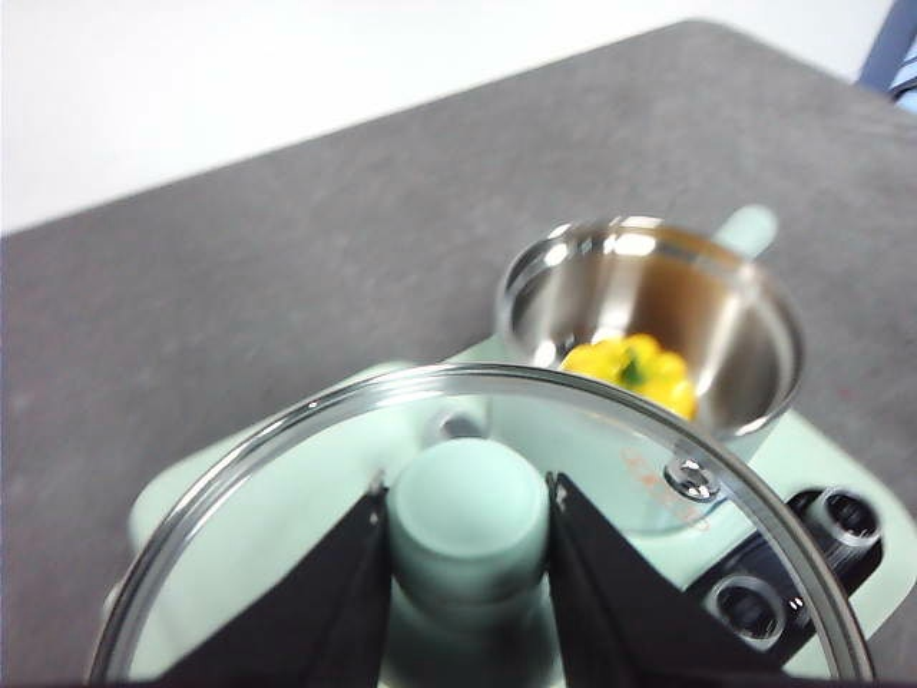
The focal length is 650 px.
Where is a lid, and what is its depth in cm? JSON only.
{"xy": [450, 523], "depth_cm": 10.6}
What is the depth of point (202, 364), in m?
0.48
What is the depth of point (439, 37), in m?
0.72
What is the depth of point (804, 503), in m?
0.36
